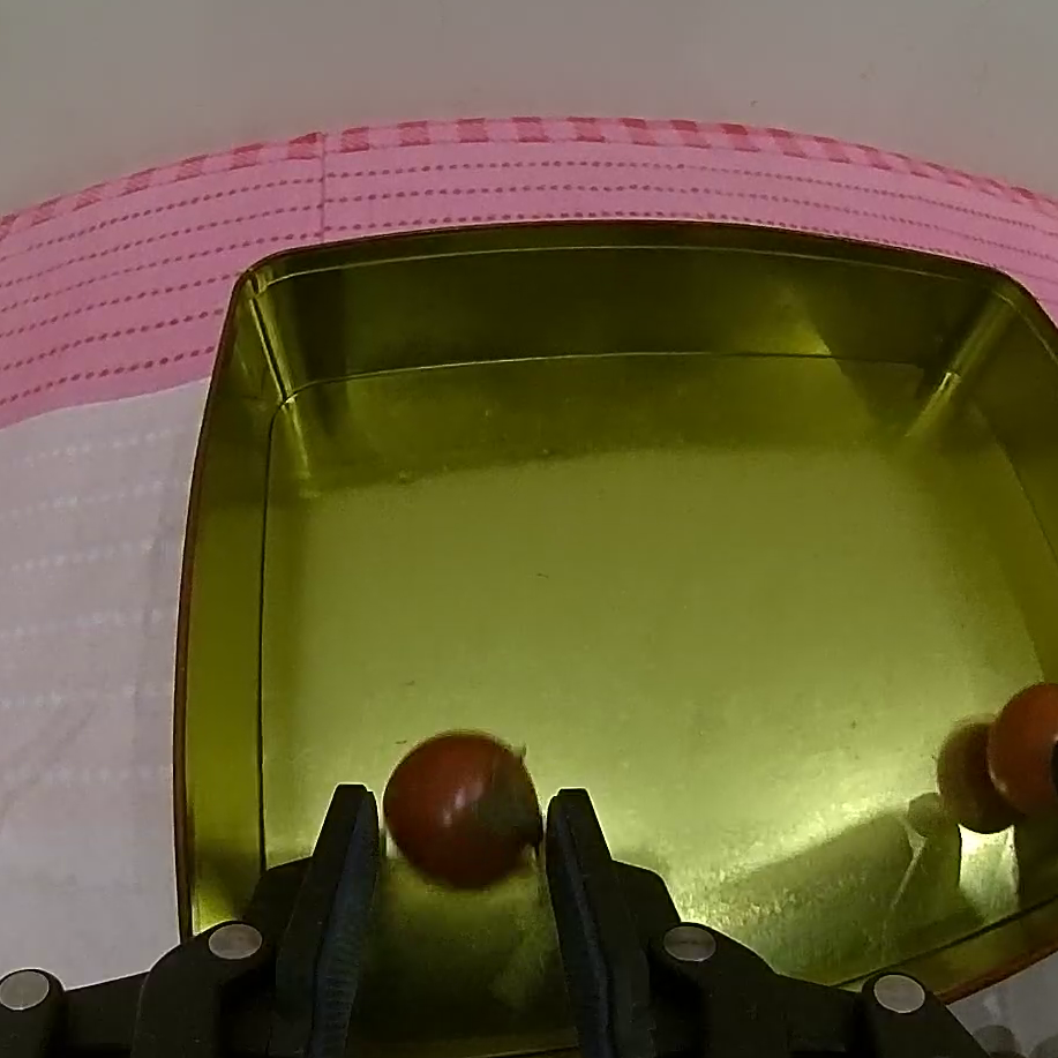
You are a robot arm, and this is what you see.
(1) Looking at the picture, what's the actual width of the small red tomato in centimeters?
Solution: 2.5 cm
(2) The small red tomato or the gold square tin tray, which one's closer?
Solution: The small red tomato
